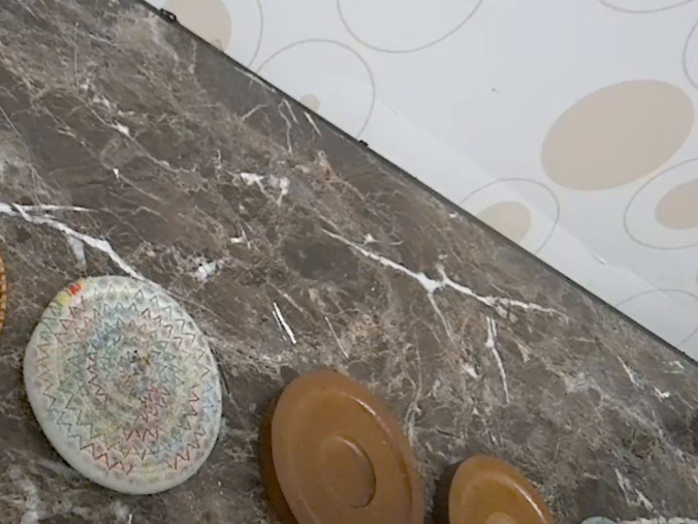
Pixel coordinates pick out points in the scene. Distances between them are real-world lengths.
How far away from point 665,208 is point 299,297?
406mm

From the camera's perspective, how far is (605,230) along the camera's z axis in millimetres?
738

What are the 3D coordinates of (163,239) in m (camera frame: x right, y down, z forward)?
(-0.106, -0.012, 0.389)

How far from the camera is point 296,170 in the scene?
0.512 m

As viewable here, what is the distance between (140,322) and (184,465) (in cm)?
7.1

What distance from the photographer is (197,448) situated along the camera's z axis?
0.327 m

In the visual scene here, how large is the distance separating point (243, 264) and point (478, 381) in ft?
0.677

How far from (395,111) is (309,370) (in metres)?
0.281

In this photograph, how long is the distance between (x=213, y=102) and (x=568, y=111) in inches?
11.85

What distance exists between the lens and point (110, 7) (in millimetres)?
451

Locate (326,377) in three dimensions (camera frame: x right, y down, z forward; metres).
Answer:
(-0.016, 0.063, 0.412)

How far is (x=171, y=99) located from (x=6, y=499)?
0.276 m

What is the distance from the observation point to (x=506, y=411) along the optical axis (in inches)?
21.50

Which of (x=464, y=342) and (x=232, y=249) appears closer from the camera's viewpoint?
(x=232, y=249)

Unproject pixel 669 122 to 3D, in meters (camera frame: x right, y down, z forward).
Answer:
(0.235, -0.096, 0.658)

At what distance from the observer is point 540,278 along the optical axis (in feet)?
2.244

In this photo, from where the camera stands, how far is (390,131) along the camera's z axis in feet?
2.079

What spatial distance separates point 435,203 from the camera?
2.046ft

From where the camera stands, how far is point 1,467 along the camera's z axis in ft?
0.844
